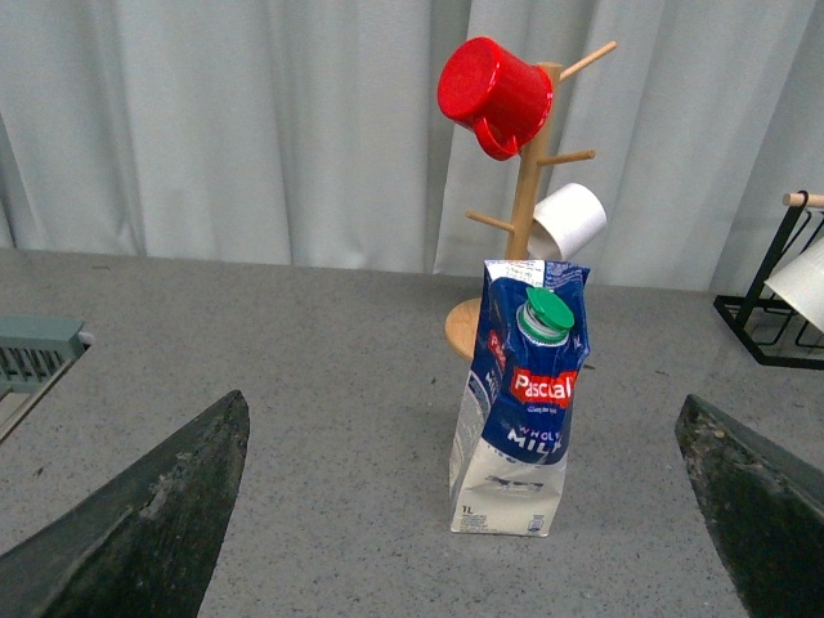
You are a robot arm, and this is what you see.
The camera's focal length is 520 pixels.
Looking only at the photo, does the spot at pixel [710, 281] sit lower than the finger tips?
no
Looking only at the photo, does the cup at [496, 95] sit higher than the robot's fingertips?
yes
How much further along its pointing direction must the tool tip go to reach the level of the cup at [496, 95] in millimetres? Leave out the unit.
344
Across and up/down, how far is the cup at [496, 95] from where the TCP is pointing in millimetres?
right 55; up 18
